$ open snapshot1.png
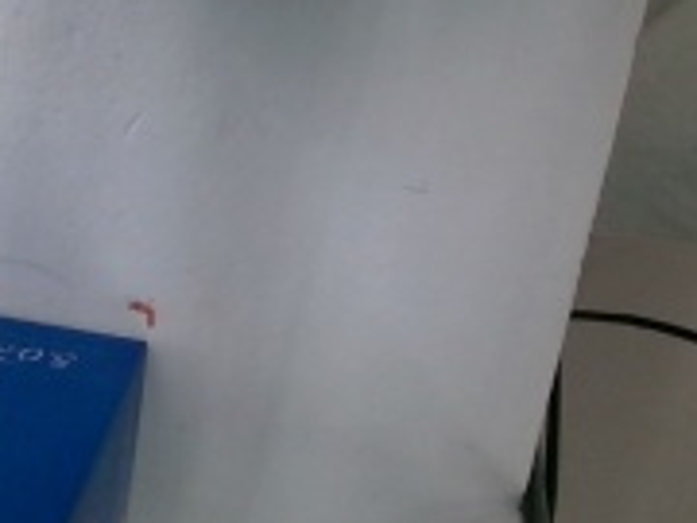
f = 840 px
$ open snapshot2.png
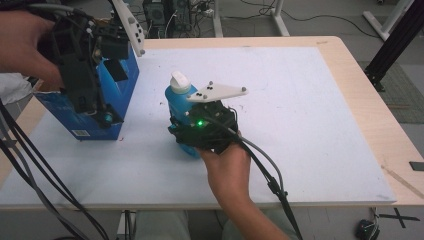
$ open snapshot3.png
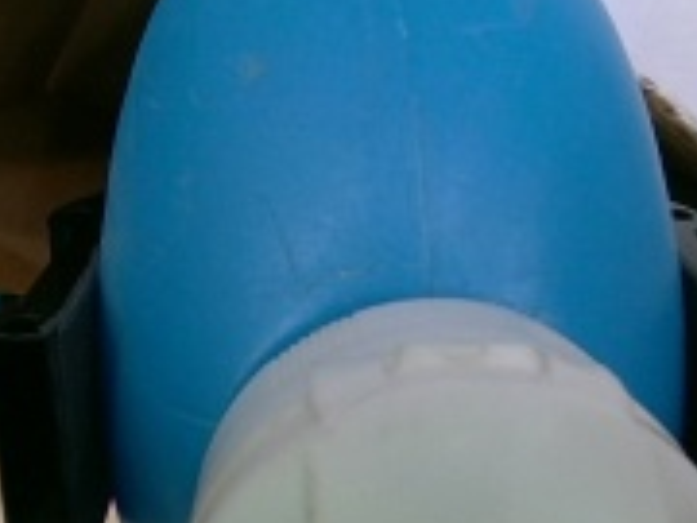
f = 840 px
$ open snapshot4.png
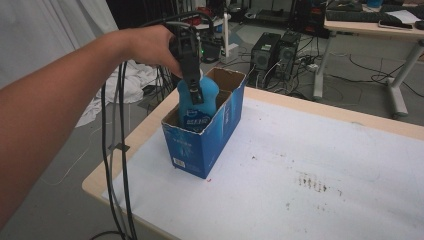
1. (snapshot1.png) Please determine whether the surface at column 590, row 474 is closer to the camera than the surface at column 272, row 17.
No
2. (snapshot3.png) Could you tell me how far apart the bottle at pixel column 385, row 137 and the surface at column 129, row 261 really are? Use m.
They're about 0.029 meters apart.
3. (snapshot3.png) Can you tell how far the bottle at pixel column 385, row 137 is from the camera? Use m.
Depth: 0.081 meters.
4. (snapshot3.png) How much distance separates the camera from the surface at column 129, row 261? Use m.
It's 0.086 meters away.
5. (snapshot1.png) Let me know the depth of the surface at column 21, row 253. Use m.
It's about 0.278 meters away.
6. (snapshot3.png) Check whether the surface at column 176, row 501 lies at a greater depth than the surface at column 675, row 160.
No
